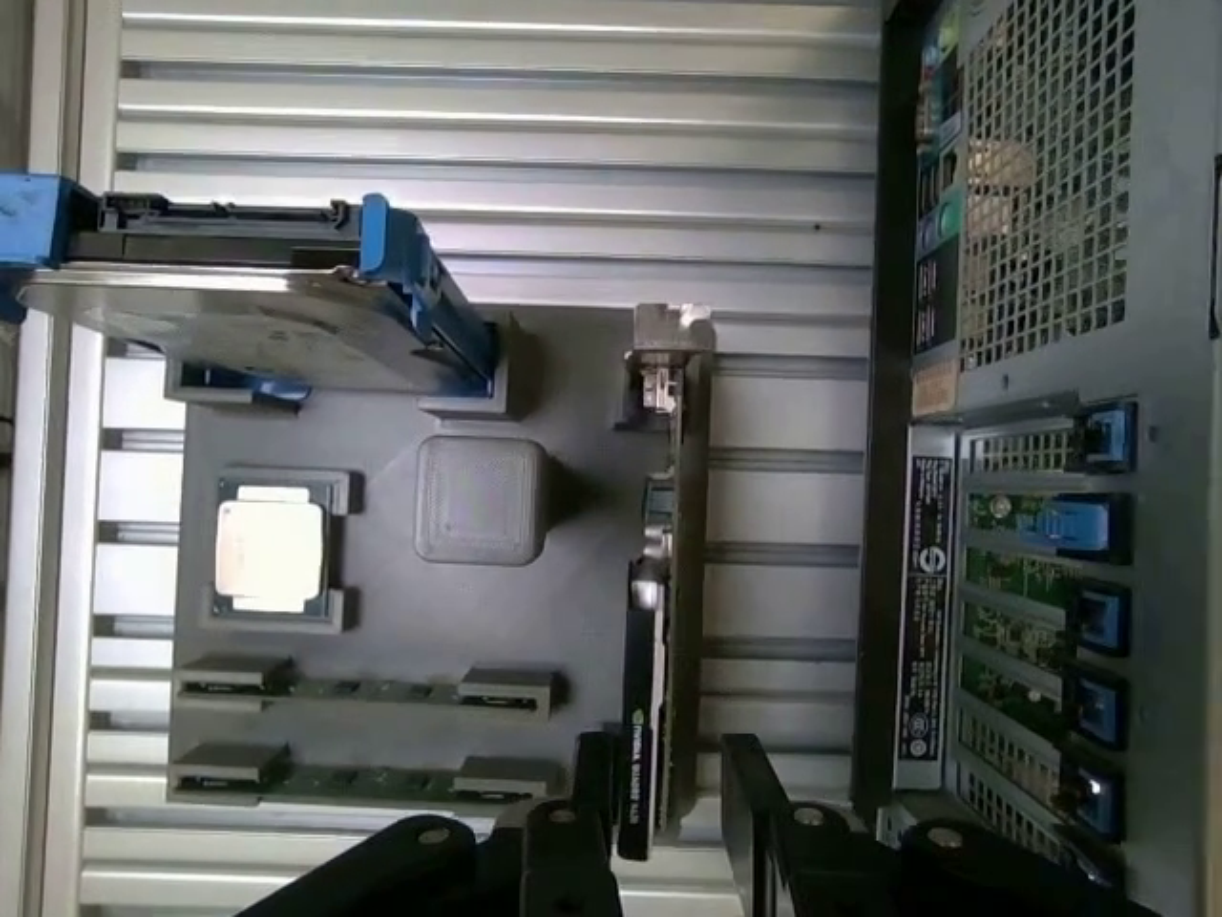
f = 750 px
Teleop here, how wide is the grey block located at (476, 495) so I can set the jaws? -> To grasp the grey block located at (476, 495), the gripper must open about 3.0 centimeters.
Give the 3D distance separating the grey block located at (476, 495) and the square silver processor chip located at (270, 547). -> A straight line from the grey block located at (476, 495) to the square silver processor chip located at (270, 547) would be 16.4 centimeters long.
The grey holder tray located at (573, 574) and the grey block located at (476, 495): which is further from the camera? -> Seen from the camera, of the grey holder tray located at (573, 574) and the grey block located at (476, 495) the further one is the grey holder tray.
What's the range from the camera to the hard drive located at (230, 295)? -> The hard drive located at (230, 295) sits 16.9 centimeters from the camera.
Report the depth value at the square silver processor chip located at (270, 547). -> From the viewpoint of this photo, the square silver processor chip located at (270, 547) is 29.4 centimeters away.
